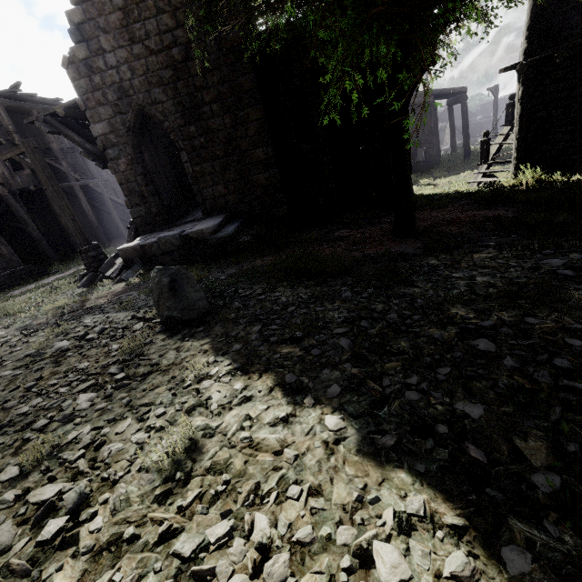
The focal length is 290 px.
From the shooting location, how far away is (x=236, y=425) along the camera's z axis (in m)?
2.49

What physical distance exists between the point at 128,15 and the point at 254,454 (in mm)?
12541

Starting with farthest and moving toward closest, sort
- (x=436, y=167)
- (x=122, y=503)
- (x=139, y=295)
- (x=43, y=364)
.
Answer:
(x=436, y=167), (x=139, y=295), (x=43, y=364), (x=122, y=503)

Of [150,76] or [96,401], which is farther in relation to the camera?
[150,76]

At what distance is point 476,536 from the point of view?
150 centimetres

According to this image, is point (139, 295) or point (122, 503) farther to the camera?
point (139, 295)

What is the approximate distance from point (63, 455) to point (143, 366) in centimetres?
130

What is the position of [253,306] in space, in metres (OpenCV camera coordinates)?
(-0.63, 0.25, 4.86)

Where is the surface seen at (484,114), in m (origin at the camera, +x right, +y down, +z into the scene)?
(39.22, -35.90, 59.06)

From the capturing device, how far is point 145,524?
1846 millimetres

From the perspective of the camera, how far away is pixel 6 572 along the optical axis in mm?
1724

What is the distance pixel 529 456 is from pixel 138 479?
267 centimetres

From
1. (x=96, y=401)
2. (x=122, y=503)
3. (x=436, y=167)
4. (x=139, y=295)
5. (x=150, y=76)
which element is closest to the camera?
(x=122, y=503)

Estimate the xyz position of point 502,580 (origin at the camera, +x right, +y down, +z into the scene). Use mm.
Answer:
(970, 1329, 1335)

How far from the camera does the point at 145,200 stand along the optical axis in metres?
11.2

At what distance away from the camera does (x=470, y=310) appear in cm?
352

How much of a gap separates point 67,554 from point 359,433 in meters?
1.99

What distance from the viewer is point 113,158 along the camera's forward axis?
10.6m

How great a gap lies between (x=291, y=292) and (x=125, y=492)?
361 cm

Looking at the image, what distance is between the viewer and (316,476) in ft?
6.36

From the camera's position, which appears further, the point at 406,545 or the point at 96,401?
the point at 96,401

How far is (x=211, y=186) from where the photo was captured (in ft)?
35.7

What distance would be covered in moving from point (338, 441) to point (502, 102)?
76894 millimetres
